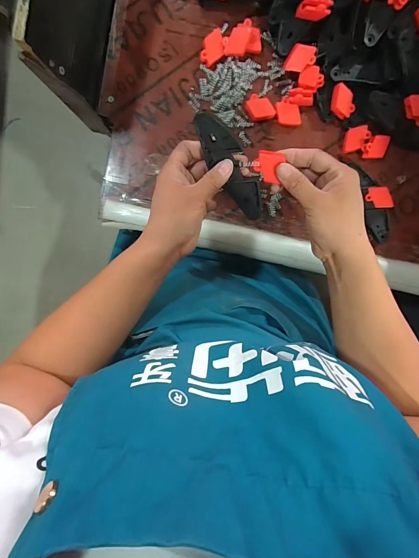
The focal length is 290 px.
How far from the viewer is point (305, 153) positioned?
1.014ft

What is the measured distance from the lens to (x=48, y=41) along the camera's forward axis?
32.1 cm

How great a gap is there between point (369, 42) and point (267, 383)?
1.465ft

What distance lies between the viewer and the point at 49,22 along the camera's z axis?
31.6 centimetres

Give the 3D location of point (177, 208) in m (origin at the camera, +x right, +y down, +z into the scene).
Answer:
(-0.031, -0.069, 0.287)

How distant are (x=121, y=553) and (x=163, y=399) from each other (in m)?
0.072

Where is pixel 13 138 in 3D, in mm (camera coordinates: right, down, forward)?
(-758, -545, 1134)

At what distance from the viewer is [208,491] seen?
0.452 feet

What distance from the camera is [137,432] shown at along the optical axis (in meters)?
0.158

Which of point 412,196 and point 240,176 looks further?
point 412,196

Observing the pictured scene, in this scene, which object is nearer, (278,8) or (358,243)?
(358,243)

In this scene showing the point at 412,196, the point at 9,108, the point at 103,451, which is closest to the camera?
the point at 103,451

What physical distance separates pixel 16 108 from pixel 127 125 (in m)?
0.978

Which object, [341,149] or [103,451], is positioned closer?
[103,451]

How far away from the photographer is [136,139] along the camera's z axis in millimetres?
447

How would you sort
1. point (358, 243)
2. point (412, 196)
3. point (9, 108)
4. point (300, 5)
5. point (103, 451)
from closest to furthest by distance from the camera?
point (103, 451) < point (358, 243) < point (300, 5) < point (412, 196) < point (9, 108)

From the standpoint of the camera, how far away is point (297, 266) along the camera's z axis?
450 mm

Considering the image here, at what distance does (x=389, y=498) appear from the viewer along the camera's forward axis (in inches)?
5.62

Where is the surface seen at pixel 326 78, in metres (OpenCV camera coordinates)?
(0.161, -0.276, 0.404)

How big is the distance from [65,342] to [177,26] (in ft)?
1.508

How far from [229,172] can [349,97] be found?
24.6 cm

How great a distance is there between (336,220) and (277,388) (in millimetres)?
180

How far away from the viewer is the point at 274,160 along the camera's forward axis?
1.016 feet
